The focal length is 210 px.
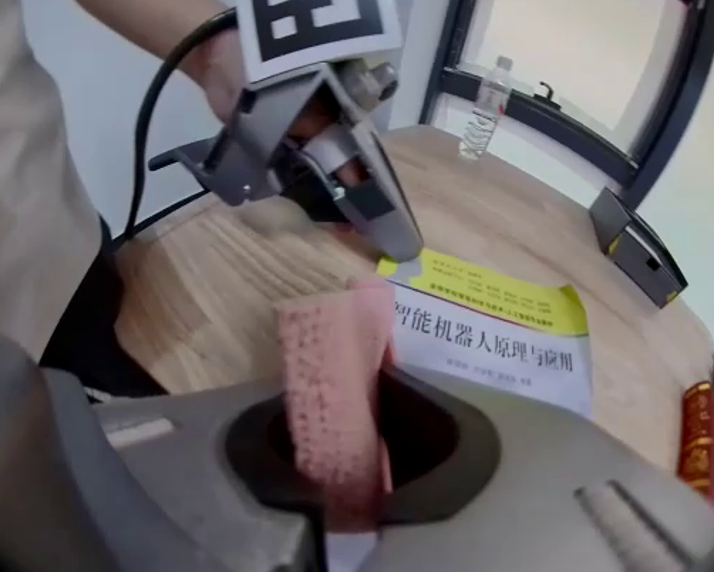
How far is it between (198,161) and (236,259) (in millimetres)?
83

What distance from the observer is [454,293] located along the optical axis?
0.154 m

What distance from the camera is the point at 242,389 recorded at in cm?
7.2

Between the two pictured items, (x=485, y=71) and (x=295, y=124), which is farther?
(x=485, y=71)

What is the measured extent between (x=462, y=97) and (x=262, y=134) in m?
0.989

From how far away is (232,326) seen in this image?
13.8 centimetres

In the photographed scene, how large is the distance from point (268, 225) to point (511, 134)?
38.34 inches

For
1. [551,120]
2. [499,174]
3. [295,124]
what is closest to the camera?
[295,124]

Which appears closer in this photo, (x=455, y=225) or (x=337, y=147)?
(x=337, y=147)

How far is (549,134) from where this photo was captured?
50.4 centimetres

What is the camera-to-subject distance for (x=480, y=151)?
374mm

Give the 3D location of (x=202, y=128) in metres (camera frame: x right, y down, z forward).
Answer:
(-0.846, -0.805, 0.826)

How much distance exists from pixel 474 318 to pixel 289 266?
0.148 m

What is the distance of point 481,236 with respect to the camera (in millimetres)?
223

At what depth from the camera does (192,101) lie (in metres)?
0.693

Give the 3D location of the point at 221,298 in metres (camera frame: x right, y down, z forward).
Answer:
(-0.102, 0.011, 0.148)

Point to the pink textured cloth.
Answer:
(333, 390)

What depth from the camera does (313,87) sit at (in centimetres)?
6.1
